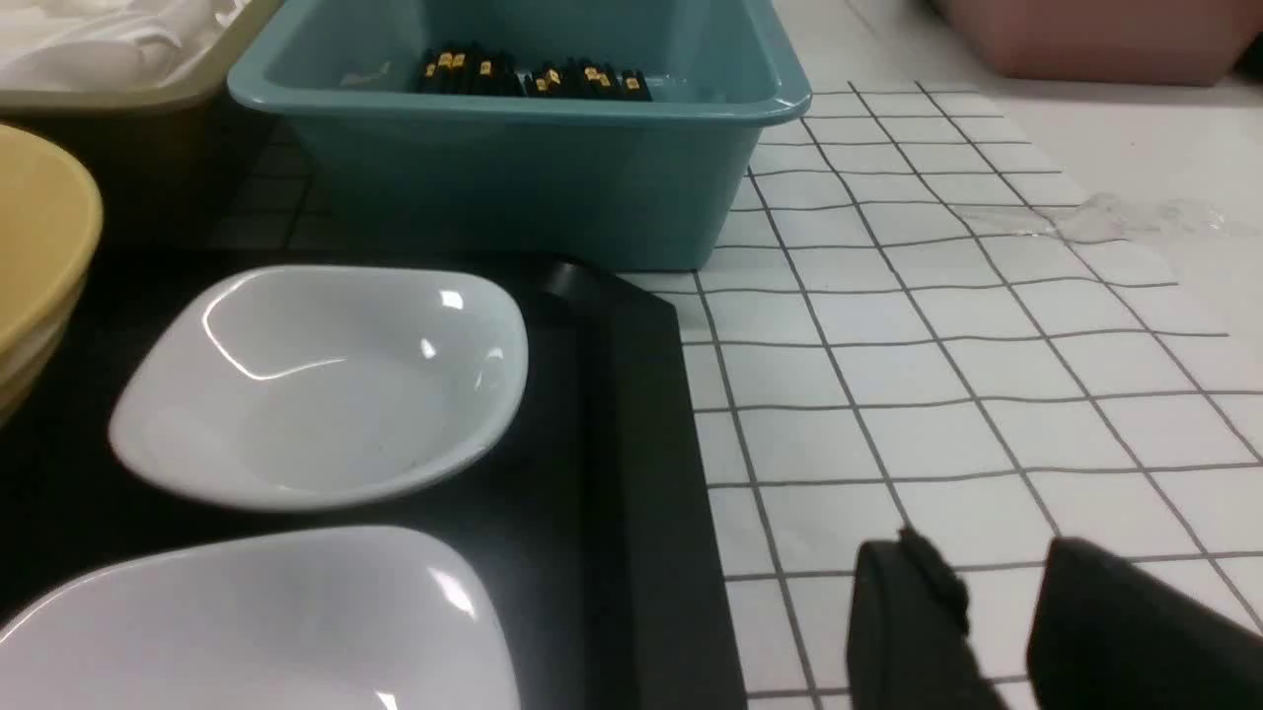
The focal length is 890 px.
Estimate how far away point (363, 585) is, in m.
0.233
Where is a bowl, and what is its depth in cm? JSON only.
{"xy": [327, 386], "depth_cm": 32.9}
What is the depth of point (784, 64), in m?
0.365
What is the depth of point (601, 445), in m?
0.299
